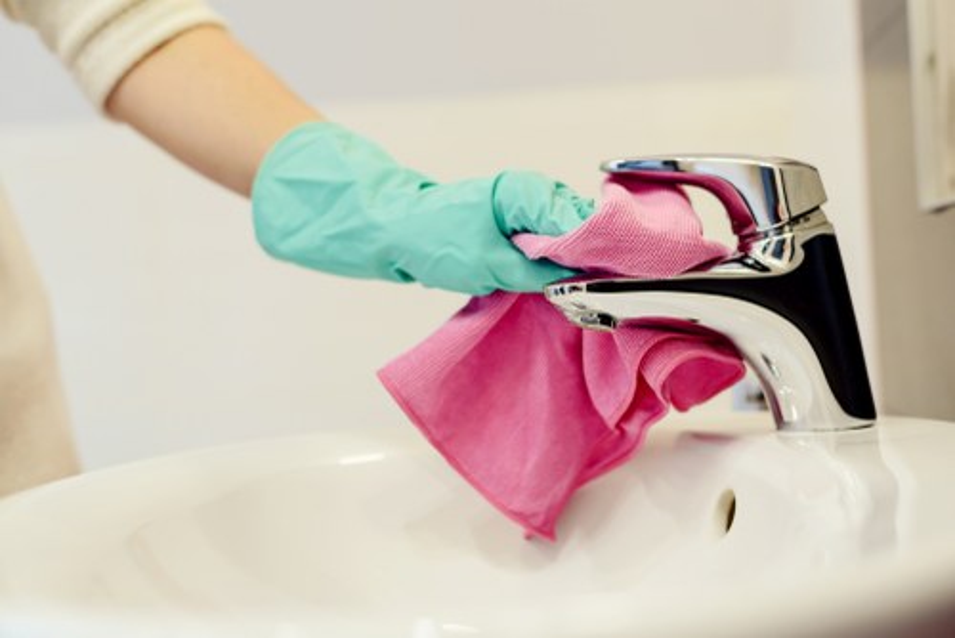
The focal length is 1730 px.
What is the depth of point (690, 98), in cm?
147.9
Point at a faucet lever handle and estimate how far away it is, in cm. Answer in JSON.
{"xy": [738, 184], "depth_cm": 93.6}
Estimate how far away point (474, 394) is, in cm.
102.7
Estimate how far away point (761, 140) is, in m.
1.469
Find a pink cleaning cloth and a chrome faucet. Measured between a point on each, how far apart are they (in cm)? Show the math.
Pink cleaning cloth: pixel (562, 371), depth ~ 101.6 cm
Chrome faucet: pixel (751, 291), depth ~ 93.4 cm
Offset in the image plane ~ 10.8 cm
Depth offset = 101.6 - 93.4 = 8.2 cm
Total distance = sqrt(offset in the image plane**2 + depth offset**2) = sqrt(10.8**2 + 8.2**2) = 13.6 cm
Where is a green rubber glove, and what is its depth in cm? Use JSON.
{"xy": [405, 214], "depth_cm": 103.0}
